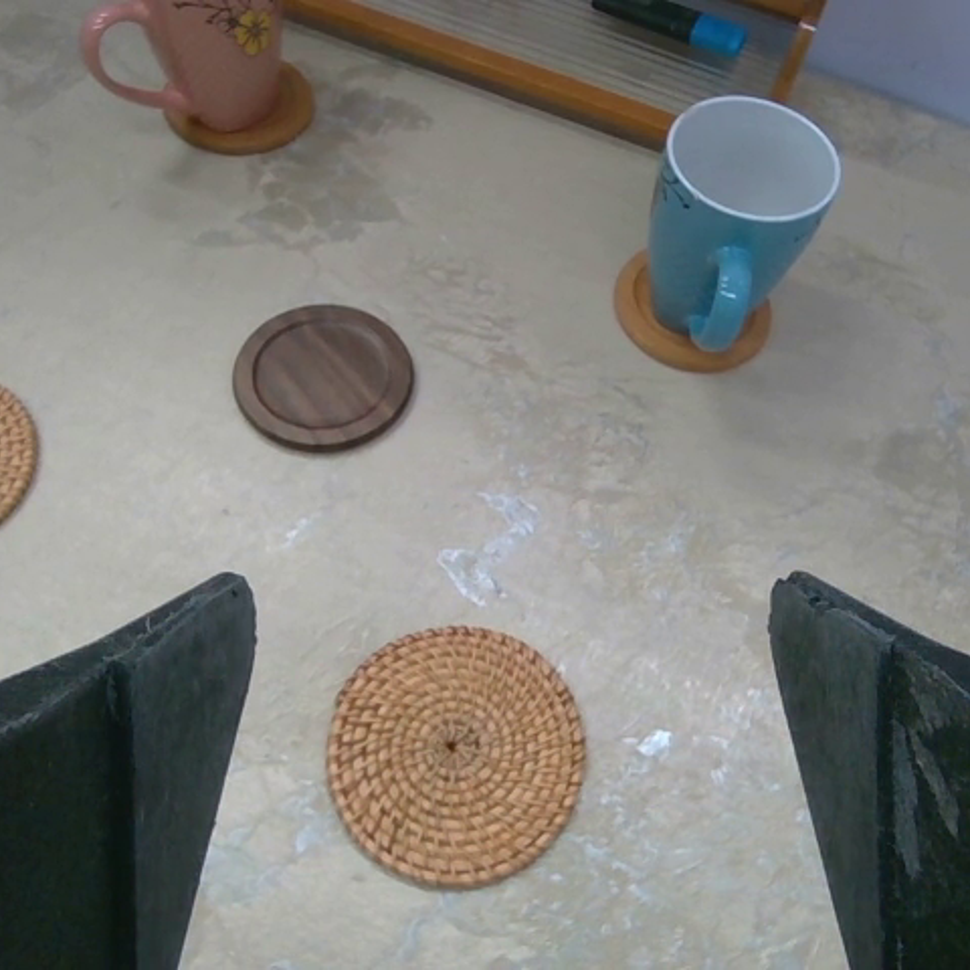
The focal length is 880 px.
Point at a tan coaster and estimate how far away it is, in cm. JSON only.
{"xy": [453, 742], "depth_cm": 36.5}
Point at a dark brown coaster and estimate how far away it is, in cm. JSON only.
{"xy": [324, 374], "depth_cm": 44.4}
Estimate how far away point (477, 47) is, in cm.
56.0
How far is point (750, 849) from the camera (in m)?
0.361
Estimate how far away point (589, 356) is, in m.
0.475
